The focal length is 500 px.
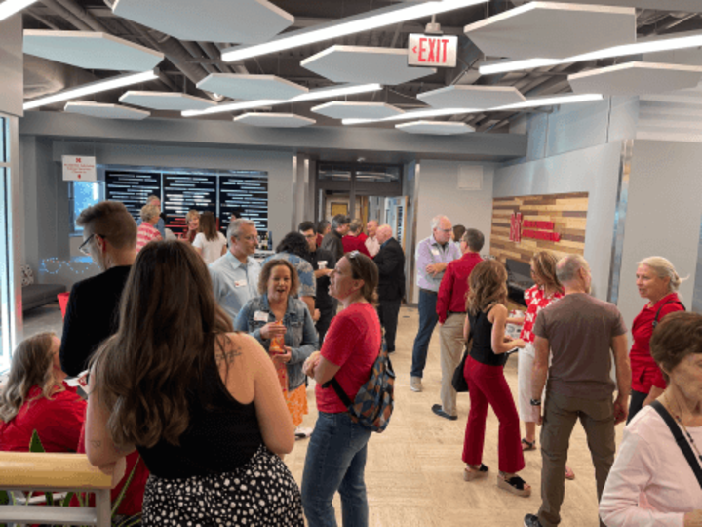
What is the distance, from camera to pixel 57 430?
1970 millimetres

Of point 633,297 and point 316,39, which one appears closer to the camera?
point 316,39

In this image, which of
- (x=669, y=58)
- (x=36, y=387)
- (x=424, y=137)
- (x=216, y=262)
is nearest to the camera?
(x=36, y=387)

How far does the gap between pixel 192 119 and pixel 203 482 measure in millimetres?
8290

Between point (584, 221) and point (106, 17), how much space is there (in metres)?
6.15

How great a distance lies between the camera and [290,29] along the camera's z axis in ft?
19.4

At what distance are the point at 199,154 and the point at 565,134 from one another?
659cm

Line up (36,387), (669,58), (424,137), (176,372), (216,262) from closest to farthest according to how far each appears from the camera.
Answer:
1. (176,372)
2. (36,387)
3. (216,262)
4. (669,58)
5. (424,137)

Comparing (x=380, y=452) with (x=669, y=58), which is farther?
(x=669, y=58)

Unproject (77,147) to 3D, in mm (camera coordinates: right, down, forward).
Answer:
(-5187, -2191, 9398)

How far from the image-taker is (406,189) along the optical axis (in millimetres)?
11219

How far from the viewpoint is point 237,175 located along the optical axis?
10.1 m

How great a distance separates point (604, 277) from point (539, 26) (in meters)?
3.41

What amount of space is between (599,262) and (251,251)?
4144mm

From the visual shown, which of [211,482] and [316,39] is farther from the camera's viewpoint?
[316,39]

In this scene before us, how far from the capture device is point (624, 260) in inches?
211

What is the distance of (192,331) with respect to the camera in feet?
3.79

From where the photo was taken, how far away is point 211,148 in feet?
31.8

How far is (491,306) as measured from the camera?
10.8 ft

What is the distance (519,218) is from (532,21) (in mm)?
5686

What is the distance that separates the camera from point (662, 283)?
292 centimetres

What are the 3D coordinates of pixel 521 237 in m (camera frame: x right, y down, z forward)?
(2.82, -0.43, 8.22)

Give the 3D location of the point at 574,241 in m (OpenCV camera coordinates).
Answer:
(2.85, -0.28, 6.31)
